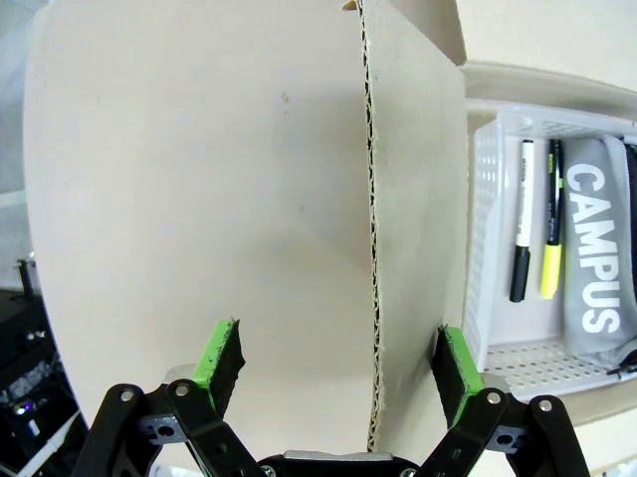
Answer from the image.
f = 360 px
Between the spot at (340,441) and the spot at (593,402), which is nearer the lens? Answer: the spot at (593,402)
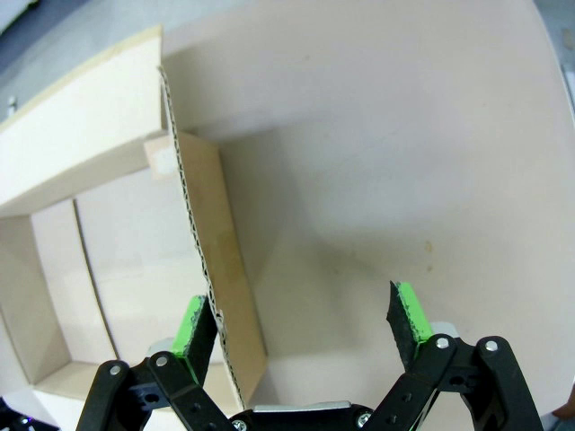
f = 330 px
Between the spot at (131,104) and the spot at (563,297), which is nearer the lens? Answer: the spot at (131,104)
